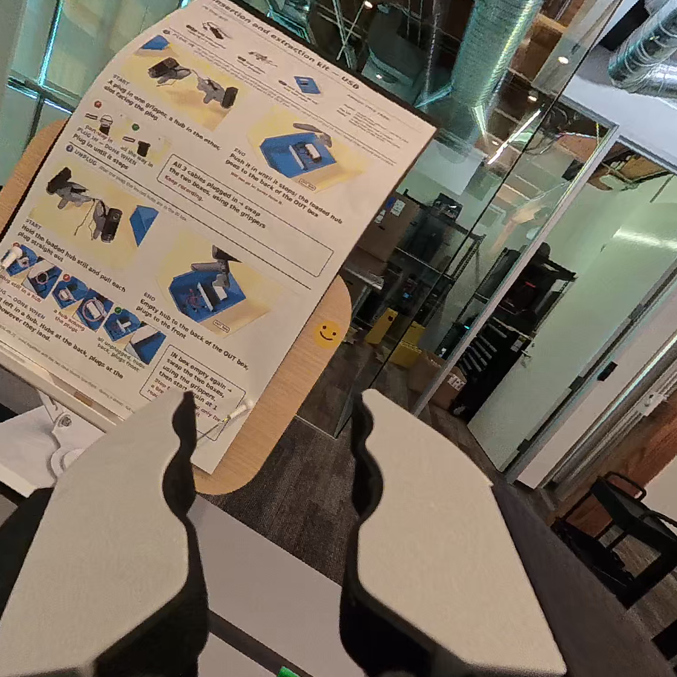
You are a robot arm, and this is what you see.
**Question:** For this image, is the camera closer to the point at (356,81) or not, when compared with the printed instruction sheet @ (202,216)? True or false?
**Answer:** False.

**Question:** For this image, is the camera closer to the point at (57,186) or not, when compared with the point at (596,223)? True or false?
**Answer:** True.

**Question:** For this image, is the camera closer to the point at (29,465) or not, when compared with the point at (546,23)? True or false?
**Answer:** True.

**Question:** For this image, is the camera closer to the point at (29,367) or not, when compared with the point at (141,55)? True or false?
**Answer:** True.

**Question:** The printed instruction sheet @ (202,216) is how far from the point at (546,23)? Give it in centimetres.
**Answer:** About 486.5 centimeters.

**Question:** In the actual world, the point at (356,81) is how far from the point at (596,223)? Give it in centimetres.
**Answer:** About 528.8 centimeters.

